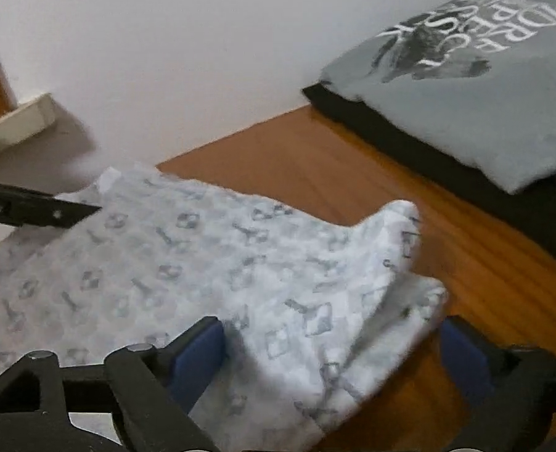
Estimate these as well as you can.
- I'd like the distance from the camera to point <227, 124>. (Unit: millimetres) Answer in a sentence.
- The distance from the camera to point <227, 124> is 449 mm.
- Any idea how far point <227, 124> is from point <442, 222>? (Unit: millimetres) Answer in a sentence.
- From point <227, 124> to point <442, 222> it is 285 mm.
- What depth does the camera see point <545, 389> at? (Unit: millimetres) Answer in a sentence.
- Point <545, 389> lies at roughly 71 mm from the camera.
